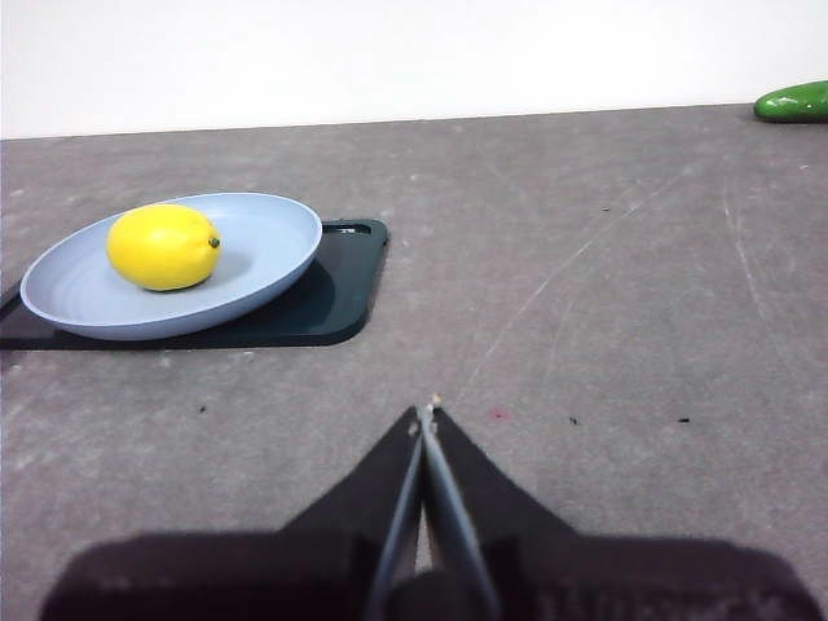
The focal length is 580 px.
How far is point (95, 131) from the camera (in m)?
0.790
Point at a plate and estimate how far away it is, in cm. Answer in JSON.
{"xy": [272, 233], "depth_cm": 45.8}
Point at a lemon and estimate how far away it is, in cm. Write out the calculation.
Position in the image: (162, 246)
Endpoints: (163, 203), (163, 290)
Span in pixels = 290 - 203 = 87 px
Physical span ≈ 5.8 cm
Distance = focal length × physical span / span in pixels = 580 × 5.8 / 87 = 38.7 cm
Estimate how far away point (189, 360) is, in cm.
35.6
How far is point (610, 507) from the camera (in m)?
0.250
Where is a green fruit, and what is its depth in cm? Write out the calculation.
Position in the image: (804, 102)
Endpoints: (791, 87), (791, 120)
Span in pixels = 120 - 87 = 33 px
Physical span ≈ 3.5 cm
Distance = focal length × physical span / span in pixels = 580 × 3.5 / 33 = 61.5 cm
